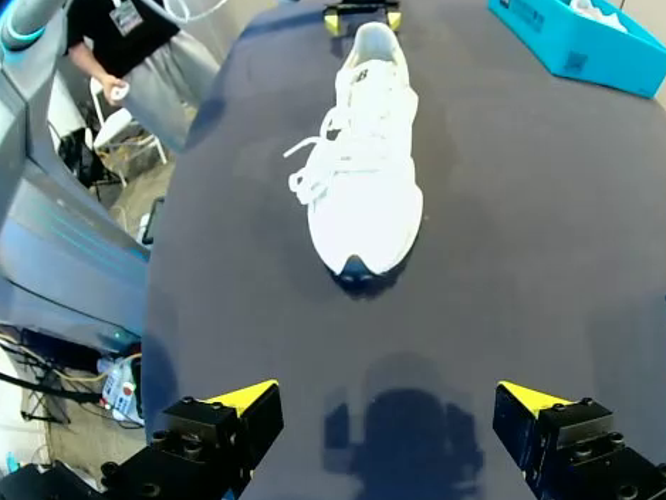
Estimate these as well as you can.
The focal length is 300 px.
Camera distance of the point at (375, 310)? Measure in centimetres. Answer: 26.1 cm
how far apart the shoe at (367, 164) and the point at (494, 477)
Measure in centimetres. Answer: 29.2 cm
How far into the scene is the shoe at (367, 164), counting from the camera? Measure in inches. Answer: 9.2 in
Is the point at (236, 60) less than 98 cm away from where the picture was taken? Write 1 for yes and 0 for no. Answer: 1
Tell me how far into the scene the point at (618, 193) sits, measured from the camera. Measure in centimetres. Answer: 24.4 cm
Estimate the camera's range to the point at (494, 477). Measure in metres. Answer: 0.171 m
